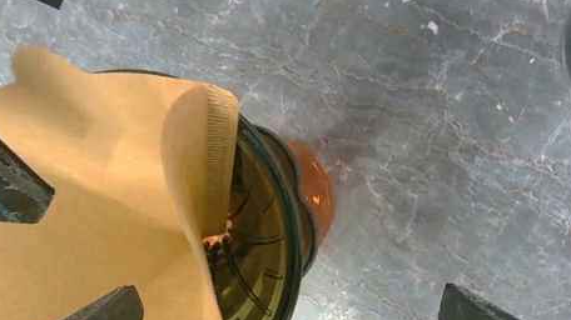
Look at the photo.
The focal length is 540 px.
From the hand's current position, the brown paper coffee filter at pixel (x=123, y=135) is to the left.
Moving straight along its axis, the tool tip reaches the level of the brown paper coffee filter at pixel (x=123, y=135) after 24 mm.
